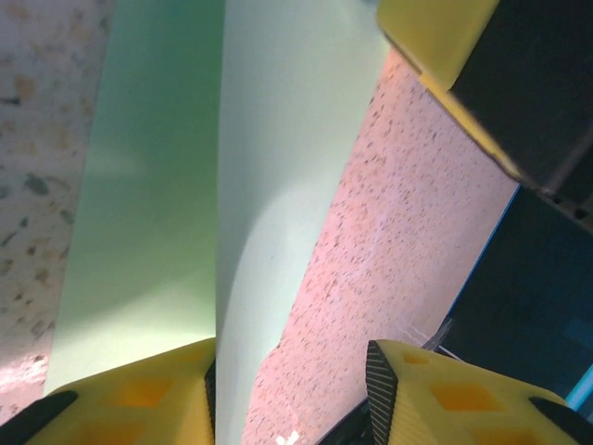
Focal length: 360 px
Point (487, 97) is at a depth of 8.3 cm.
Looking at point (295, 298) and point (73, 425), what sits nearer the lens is point (73, 425).
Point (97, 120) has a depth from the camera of 7.2 cm.
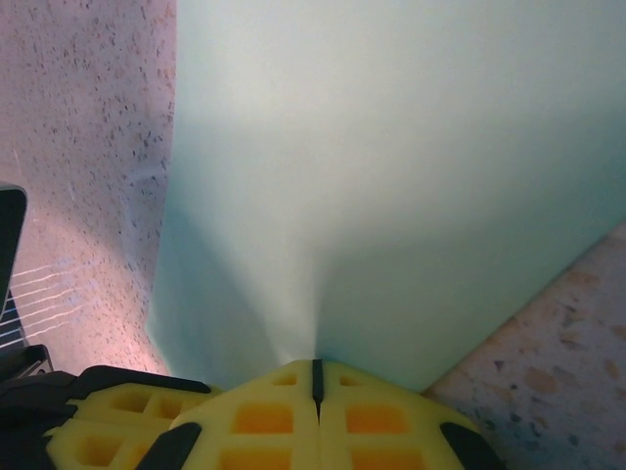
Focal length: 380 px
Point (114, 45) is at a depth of 12.5 cm.
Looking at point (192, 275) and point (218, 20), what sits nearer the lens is point (218, 20).
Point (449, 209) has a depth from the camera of 6.1 cm.
